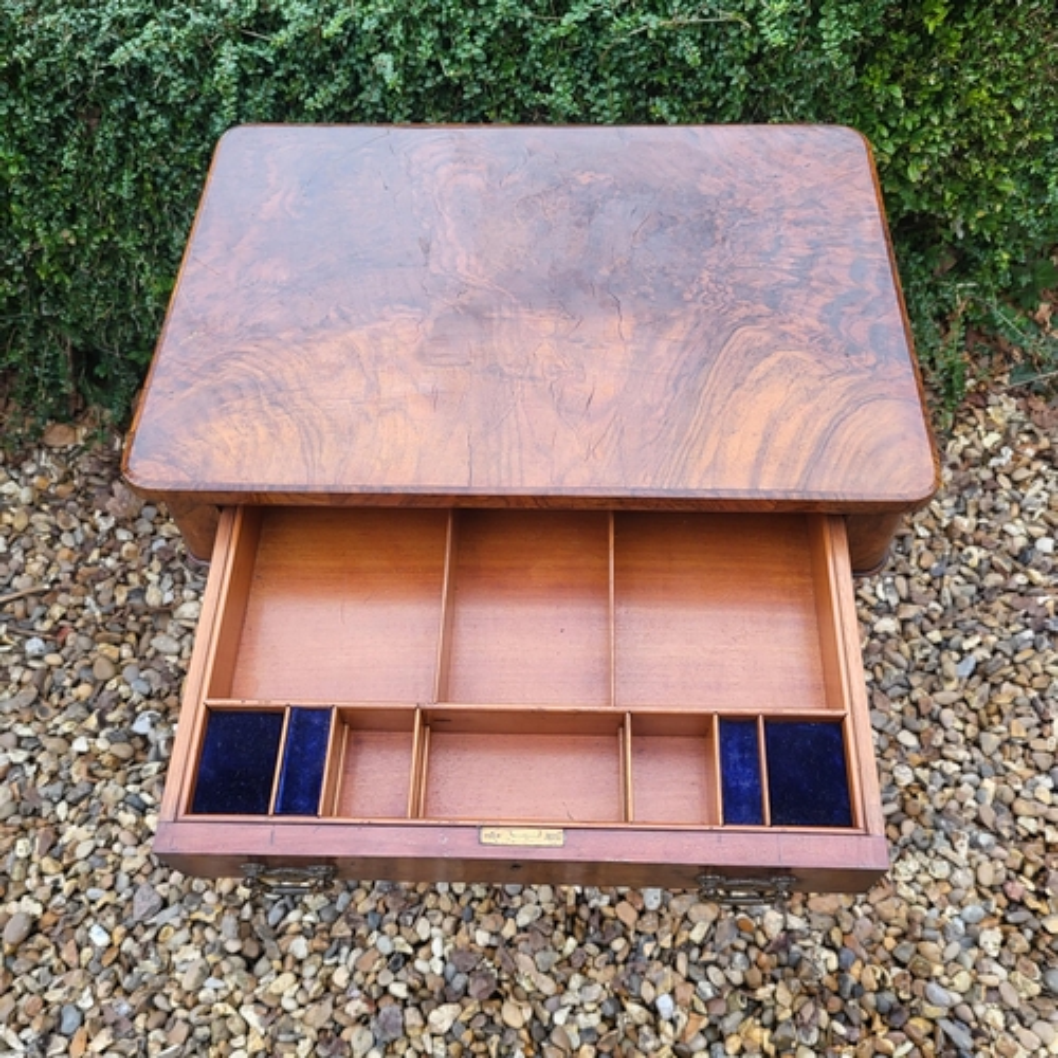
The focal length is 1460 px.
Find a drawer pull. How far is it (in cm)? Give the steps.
Location: (745, 889)
Opposite edges: (701, 889), (792, 889)
Size in pixels = 792 − 701 = 91 px
Actual size ≈ 6.6 cm
Depth = focal length × actual size / size in pixels = 1460 × 6.6 / 91 = 105.9 cm
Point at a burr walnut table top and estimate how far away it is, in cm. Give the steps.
Location: (540, 324)
Opposite edges: (166, 324), (902, 324)
Size in pixels = 902 − 166 = 736 px
Actual size ≈ 58.9 cm
Depth = focal length × actual size / size in pixels = 1460 × 58.9 / 736 = 116.8 cm
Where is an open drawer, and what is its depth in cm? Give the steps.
Location: (530, 699)
Opposite edges: (187, 692), (866, 712)
Size in pixels = √((866 − 187)² + (712 − 692)²) = 679 px
Actual size ≈ 53.1 cm
Depth = focal length × actual size / size in pixels = 1460 × 53.1 / 679 = 114.2 cm
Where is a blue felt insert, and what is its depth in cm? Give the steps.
Location: (238, 762)
Opposite edges: (221, 813), (254, 712)
Size in pixels = √((254 − 221)² + (813 − 712)²) = 106 px
Actual size ≈ 7.8 cm
Depth = focal length × actual size / size in pixels = 1460 × 7.8 / 106 = 107.4 cm
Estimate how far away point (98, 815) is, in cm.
147.4
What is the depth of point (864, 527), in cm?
117.2
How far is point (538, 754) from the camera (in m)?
1.145
